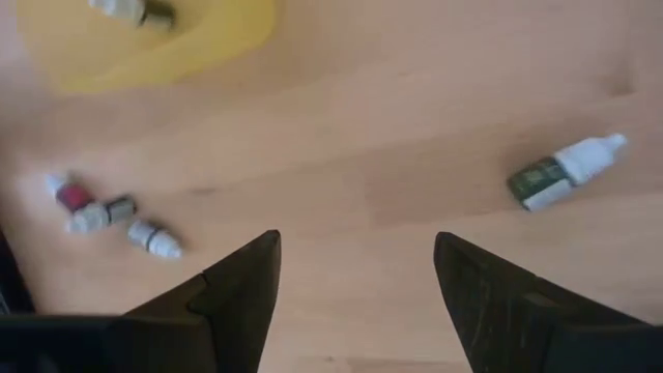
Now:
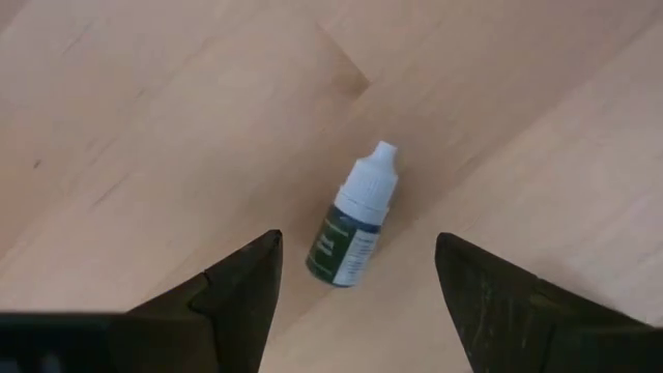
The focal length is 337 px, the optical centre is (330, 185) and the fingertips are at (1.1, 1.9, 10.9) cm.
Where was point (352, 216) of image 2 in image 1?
[566, 168]
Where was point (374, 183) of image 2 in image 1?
[595, 157]
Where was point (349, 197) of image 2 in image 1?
[569, 156]
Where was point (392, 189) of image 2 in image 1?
[604, 166]
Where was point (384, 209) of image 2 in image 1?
[590, 176]
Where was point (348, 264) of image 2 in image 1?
[541, 196]
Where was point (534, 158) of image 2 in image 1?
out of view
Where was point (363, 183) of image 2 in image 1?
[587, 153]
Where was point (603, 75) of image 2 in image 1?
out of view
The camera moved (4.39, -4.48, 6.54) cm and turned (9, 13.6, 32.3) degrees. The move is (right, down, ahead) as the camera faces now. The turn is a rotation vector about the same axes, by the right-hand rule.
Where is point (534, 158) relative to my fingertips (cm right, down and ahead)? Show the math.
Match in image 1: out of view, so can't triangulate
Depth by eye ~ 12.3 cm
Right of the camera = (x - centre x) * depth / focal length = (534 - 330) * 12.3 / 337 = 7.4 cm
Down from the camera = (y - centre y) * depth / focal length = (158 - 185) * 12.3 / 337 = -1.0 cm
From the fingertips = (right, down, depth) - fingertips = (7.4, -1.0, 12.3) - (1.1, 1.9, 10.9) = (6.3, -2.9, 1.4) cm
If I closed now, would that point be between the fingertips? no
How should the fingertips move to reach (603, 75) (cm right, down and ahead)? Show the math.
Match in image 1: out of view, so can't triangulate
Depth by eye ~ 11.8 cm
Right of the camera = (x - centre x) * depth / focal length = (603 - 330) * 11.8 / 337 = 9.6 cm
Down from the camera = (y - centre y) * depth / focal length = (75 - 185) * 11.8 / 337 = -3.9 cm
From the fingertips = (right, down, depth) - fingertips = (9.6, -3.9, 11.8) - (1.1, 1.9, 10.9) = (8.5, -5.8, 0.9) cm
If I closed now, would that point be between the fingertips? no
